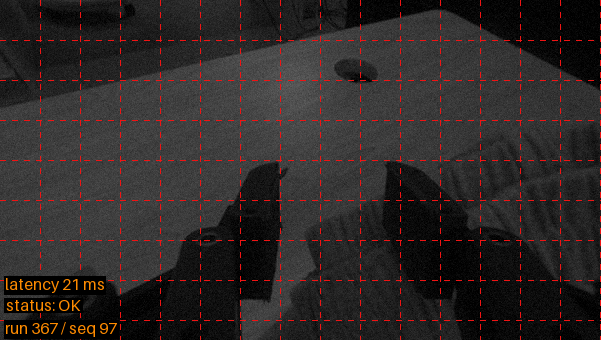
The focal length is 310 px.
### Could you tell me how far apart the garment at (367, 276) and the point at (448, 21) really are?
Close to 482 mm.

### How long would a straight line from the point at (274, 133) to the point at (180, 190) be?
I'd say 91 mm.

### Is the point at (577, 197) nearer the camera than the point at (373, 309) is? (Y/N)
N

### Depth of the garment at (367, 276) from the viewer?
Roughly 90 mm from the viewpoint.

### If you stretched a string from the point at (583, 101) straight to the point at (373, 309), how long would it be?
About 414 mm.

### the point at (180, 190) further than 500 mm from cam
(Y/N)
N

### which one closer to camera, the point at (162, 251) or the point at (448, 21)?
The point at (162, 251) is closer to the camera.

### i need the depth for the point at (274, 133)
Close to 269 mm.

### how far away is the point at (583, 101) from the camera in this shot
It's about 346 mm away.

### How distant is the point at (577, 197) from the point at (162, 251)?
About 210 mm apart.

